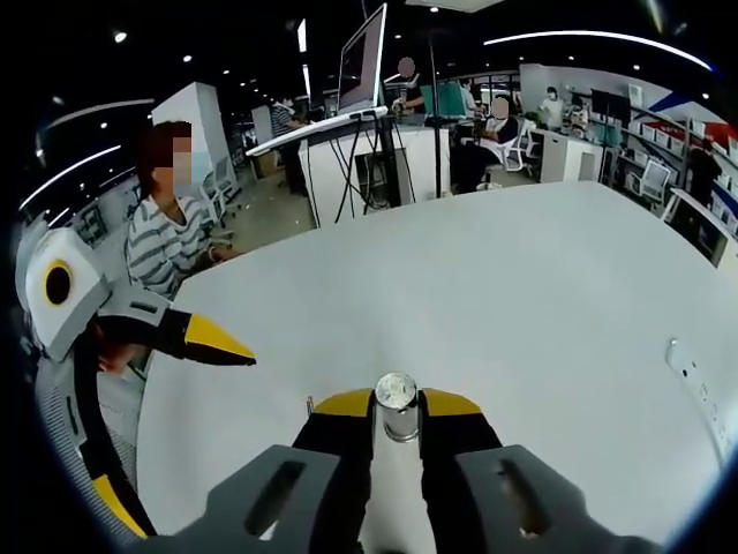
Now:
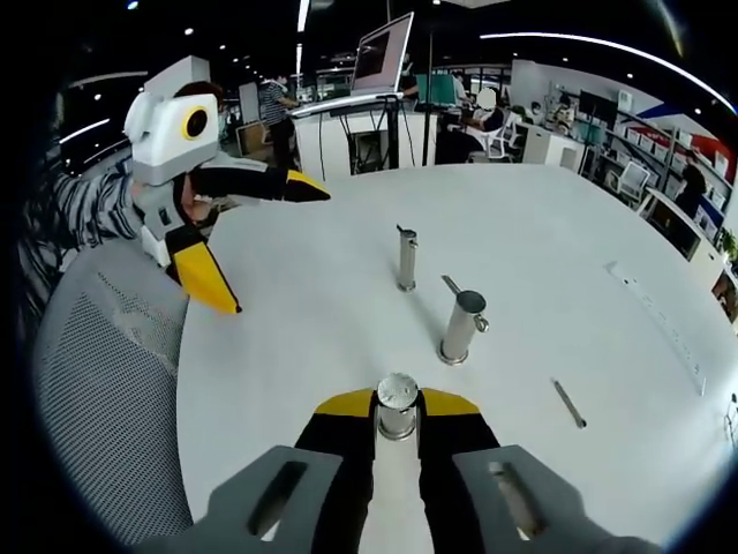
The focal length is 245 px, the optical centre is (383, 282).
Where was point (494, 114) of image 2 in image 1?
[507, 123]
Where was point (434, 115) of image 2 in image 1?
[444, 130]
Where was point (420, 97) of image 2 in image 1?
[427, 110]
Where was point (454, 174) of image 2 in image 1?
[461, 213]
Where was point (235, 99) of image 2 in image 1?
[250, 123]
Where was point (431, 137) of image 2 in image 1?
[444, 154]
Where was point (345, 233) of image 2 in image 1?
[285, 341]
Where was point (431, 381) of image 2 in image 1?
out of view
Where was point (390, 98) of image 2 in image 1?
[366, 116]
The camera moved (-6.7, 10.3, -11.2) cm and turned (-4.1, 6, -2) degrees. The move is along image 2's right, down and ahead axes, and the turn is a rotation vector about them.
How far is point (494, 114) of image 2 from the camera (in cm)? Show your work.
Same point in image 1: (507, 123)
Lens distortion: too large to triangulate
Estimated depth ≈ 189.4 cm
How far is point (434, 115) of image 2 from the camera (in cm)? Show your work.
Same point in image 1: (444, 130)
Lens distortion: too large to triangulate
Estimated depth ≈ 169.7 cm
